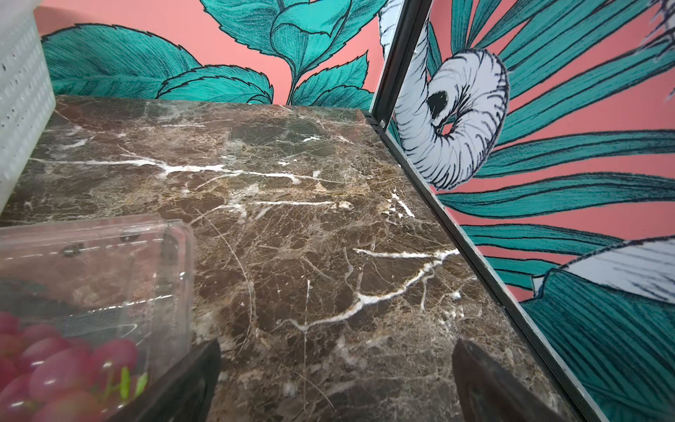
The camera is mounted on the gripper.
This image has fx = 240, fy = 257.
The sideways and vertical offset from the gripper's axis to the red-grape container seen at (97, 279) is 0.170m left and 0.024m down.
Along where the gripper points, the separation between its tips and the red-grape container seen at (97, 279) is 0.068m.
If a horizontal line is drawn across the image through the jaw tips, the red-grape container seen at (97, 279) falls above it.
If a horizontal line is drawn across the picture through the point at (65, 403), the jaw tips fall above it.
